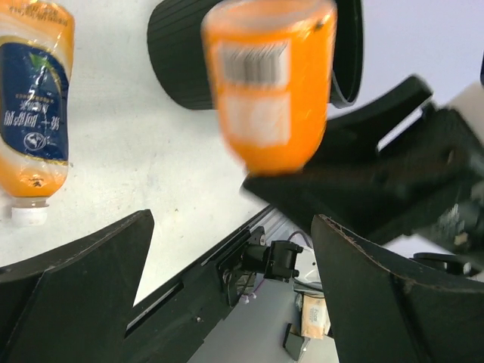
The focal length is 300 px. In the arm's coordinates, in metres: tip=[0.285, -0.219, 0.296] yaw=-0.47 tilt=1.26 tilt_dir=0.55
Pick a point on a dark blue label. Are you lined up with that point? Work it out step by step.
Dark blue label: at (34, 83)
Where the gripper would land if it went straight down: (17, 209)
Error right in the image ≈ -0.003 m
Error up in the image ≈ 0.117 m
Image right, in the arm's axes = (cos(yaw), sin(yaw)) = (cos(-0.47), sin(-0.47)) = (0.892, -0.453)
Image up, in the arm's axes = (-sin(yaw), cos(yaw)) = (0.453, 0.892)
Move = error right × image right + error up × image up = -0.003 × (0.892, -0.453) + 0.117 × (0.453, 0.892) = (0.050, 0.106) m
New position = tip + move = (0.285, -0.219) + (0.050, 0.106) = (0.335, -0.113) m
Length of the move = √(0.050² + 0.106²) = 0.117 m
Lined up (within 0.02 m)? 0.117 ≥ 0.02, so no
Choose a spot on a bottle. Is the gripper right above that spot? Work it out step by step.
Bottle: at (35, 28)
Where the gripper would land if it went straight down: (17, 209)
Error right in the image ≈ -0.006 m, ignoring height (the point only appears right of the landing spot because of the viewpoint)
Error up in the image ≈ 0.166 m
Image right, in the arm's axes = (cos(yaw), sin(yaw)) = (cos(-0.47), sin(-0.47)) = (0.892, -0.453)
Image up, in the arm's axes = (-sin(yaw), cos(yaw)) = (0.453, 0.892)
Move = error right × image right + error up × image up = -0.006 × (0.892, -0.453) + 0.166 × (0.453, 0.892) = (0.070, 0.151) m
New position = tip + move = (0.285, -0.219) + (0.070, 0.151) = (0.355, -0.068) m
Length of the move = √(0.070² + 0.151²) = 0.166 m
Lined up (within 0.02 m)? 0.166 ≥ 0.02, so no
